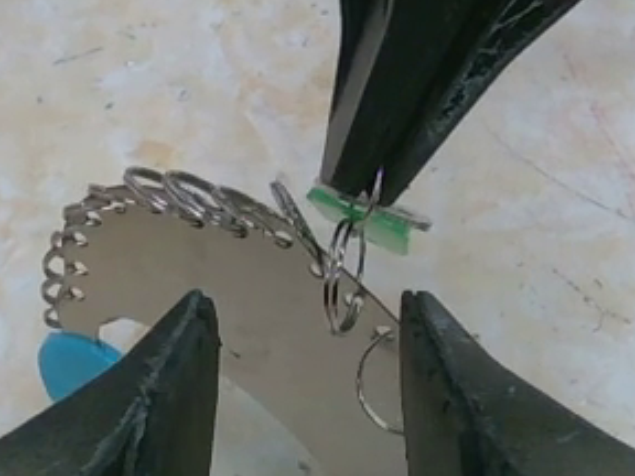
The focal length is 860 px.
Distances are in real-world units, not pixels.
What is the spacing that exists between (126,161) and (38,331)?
8.3 centimetres

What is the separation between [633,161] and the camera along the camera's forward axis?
339 mm

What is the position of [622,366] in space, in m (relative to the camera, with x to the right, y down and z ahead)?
(0.104, 0.044, 0.296)

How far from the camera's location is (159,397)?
0.097 metres

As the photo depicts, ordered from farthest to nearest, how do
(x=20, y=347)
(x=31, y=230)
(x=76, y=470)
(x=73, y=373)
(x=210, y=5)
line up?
(x=210, y=5)
(x=31, y=230)
(x=20, y=347)
(x=73, y=373)
(x=76, y=470)

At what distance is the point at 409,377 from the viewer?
0.134 metres

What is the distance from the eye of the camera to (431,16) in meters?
0.123

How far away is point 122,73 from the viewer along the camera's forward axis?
0.398m

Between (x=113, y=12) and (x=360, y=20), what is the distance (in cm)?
29.7

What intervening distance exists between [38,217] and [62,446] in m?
0.293

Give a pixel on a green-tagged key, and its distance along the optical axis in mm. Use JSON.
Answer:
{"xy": [375, 225], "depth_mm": 161}

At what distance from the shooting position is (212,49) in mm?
399

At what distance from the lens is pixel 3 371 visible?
1.061 feet

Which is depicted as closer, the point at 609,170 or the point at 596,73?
the point at 609,170

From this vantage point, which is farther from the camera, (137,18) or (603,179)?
(137,18)

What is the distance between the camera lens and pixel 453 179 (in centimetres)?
34.5

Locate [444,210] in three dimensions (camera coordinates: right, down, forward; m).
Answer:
(0.049, -0.011, 0.338)

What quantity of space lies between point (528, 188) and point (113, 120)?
0.183 meters
